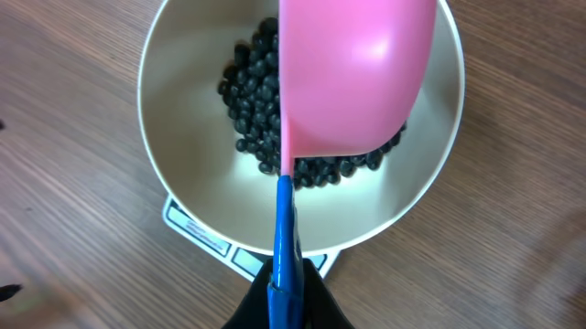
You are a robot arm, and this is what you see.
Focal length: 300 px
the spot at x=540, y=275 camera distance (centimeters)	21.7
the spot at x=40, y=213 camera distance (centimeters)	33.2
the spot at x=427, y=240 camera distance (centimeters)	23.4
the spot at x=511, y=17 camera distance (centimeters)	21.2
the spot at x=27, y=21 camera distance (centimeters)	32.0
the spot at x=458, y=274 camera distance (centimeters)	23.0
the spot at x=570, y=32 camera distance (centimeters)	20.4
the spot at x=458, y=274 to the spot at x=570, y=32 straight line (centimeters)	19.0
